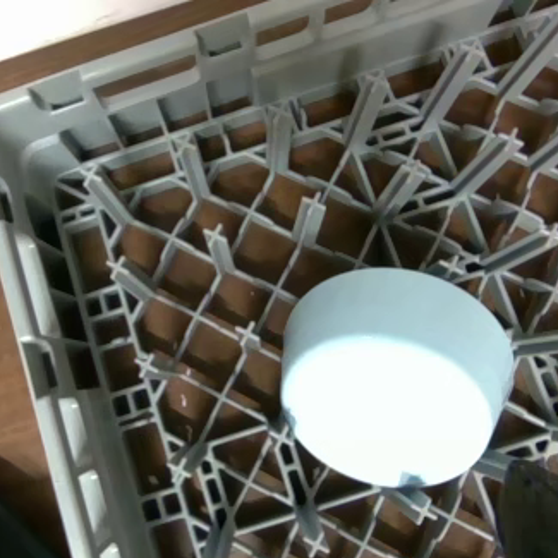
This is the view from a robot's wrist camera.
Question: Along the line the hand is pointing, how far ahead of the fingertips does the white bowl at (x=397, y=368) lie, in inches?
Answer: 5.6

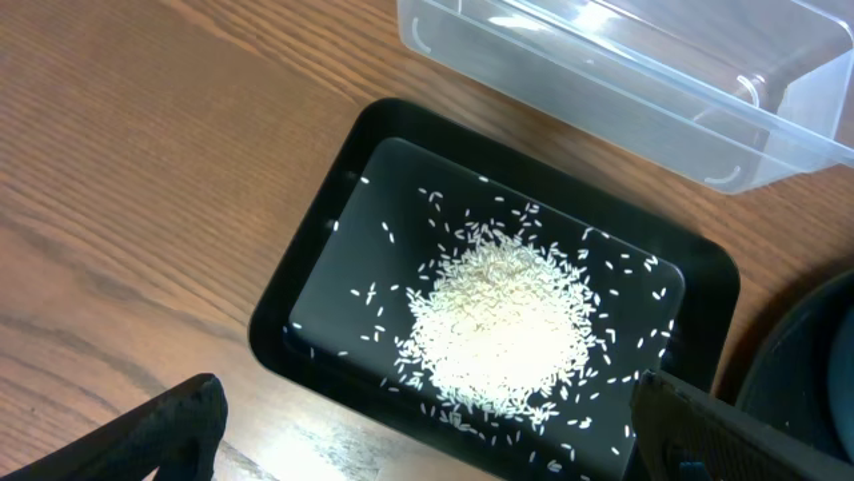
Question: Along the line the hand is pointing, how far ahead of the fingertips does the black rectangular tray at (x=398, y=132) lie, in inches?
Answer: 9.6

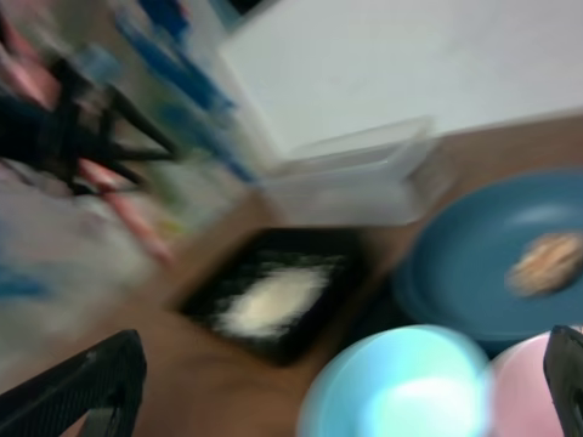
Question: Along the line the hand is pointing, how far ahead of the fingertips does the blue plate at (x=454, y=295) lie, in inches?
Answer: 8.8

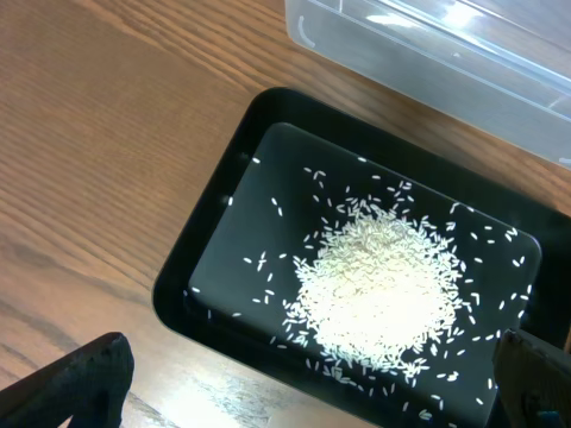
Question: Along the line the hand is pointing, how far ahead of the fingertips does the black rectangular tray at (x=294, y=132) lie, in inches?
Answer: 9.6

